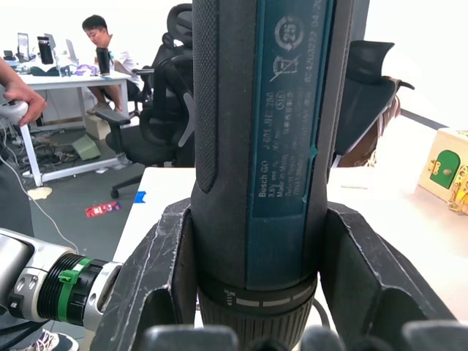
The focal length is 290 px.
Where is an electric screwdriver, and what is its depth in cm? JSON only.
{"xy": [270, 66], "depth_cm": 5.8}
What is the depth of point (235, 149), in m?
0.06
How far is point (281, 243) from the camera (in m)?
0.07
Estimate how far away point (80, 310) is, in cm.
22.3
